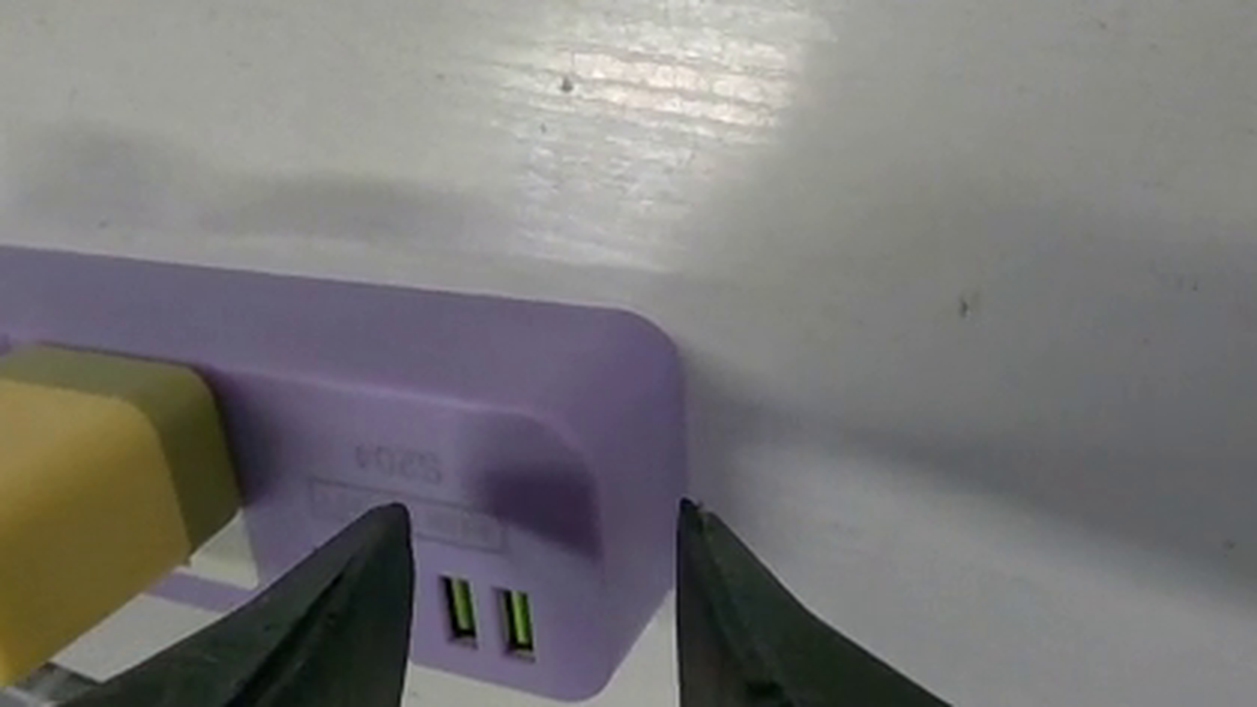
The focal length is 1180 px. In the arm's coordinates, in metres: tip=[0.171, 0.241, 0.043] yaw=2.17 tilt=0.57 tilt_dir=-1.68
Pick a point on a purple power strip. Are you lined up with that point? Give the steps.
Purple power strip: pixel (519, 420)
Spot straight below the gripper: (565, 508)
Gap right in the picture ≈ -0.006 m
Gap up in the picture ≈ 0.013 m
Picture right, in the arm's axes = (cos(yaw), sin(yaw)) = (cos(2.17), sin(2.17)) = (-0.564, 0.826)
Picture up, in the arm's axes = (-sin(yaw), cos(yaw)) = (-0.826, -0.564)
Move = gap right · picture right + gap up · picture up = -0.006 · (-0.564, 0.826) + 0.013 · (-0.826, -0.564) = (-0.007, -0.012) m
Goal = tip + move = (0.171, 0.241) + (-0.007, -0.012) = (0.164, 0.229) m
Distance to move = √((-0.007)² + (-0.012)²) = 0.014 m
Lined up (within 0.02 m)? 0.014 < 0.02, so yes
